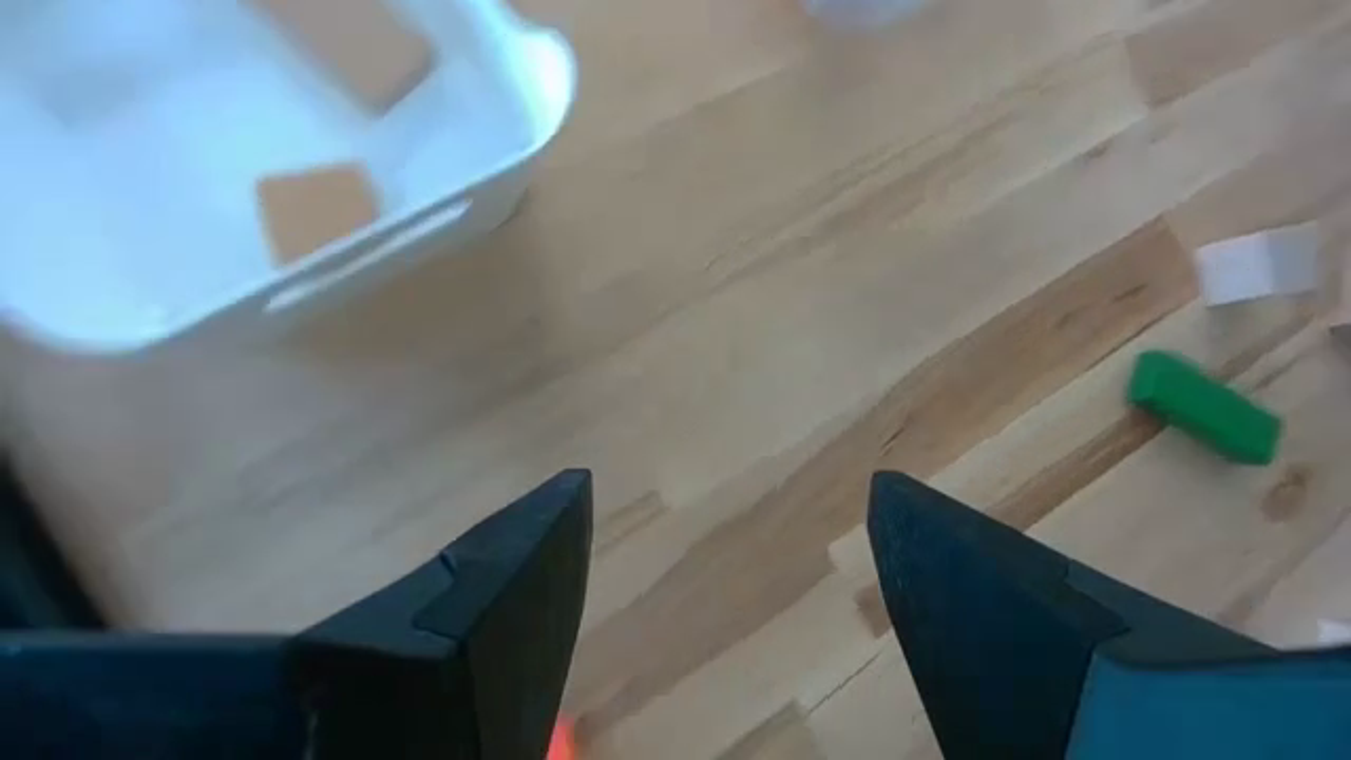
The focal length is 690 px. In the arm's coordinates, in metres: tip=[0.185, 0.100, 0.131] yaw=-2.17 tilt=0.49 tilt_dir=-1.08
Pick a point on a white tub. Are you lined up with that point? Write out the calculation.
White tub: pixel (180, 169)
Where the gripper would land: (612, 470)
Error right in the image ≈ -0.144 m
Error up in the image ≈ 0.100 m
Image right, in the arm's axes = (cos(yaw), sin(yaw)) = (cos(-2.17), sin(-2.17)) = (-0.564, -0.826)
Image up, in the arm's axes = (-sin(yaw), cos(yaw)) = (0.826, -0.564)
Move = error right × image right + error up × image up = -0.144 × (-0.564, -0.826) + 0.100 × (0.826, -0.564) = (0.164, 0.063) m
Goal = tip + move = (0.185, 0.100) + (0.164, 0.063) = (0.349, 0.163) m
Distance to move = √(0.164² + 0.063²) = 0.176 m
Lined up (within 0.02 m)? 0.176 ≥ 0.02, so no
